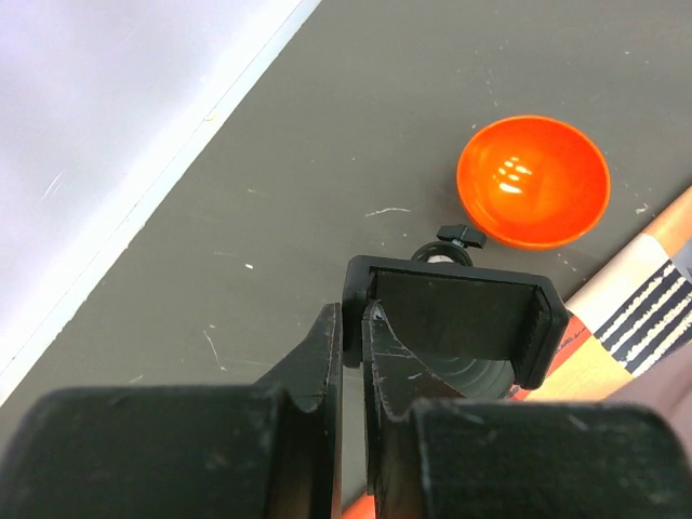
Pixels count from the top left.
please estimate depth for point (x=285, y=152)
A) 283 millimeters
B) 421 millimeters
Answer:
B
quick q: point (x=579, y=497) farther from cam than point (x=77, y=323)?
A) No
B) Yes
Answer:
A
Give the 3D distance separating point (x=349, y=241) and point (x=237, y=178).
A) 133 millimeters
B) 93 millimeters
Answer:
A
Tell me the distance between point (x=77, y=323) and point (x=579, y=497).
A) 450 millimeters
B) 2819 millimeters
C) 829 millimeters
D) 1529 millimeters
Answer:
A
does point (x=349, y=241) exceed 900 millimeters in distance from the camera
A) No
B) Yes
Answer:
A
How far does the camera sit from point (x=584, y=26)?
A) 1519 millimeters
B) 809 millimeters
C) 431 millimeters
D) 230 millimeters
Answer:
C
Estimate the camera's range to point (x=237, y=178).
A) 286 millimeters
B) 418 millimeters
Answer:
B
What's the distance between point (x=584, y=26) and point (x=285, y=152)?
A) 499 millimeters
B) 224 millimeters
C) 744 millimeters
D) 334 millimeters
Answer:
D
